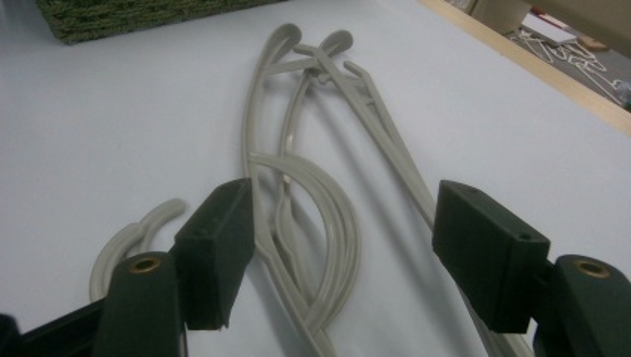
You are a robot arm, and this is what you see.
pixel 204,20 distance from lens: 34.6 cm
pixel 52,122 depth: 23.4 cm
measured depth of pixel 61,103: 24.7 cm
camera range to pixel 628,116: 38.1 cm
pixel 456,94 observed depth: 32.6 cm
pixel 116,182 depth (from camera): 21.2 cm
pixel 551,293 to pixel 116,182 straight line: 23.2 cm
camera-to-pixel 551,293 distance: 6.6 cm
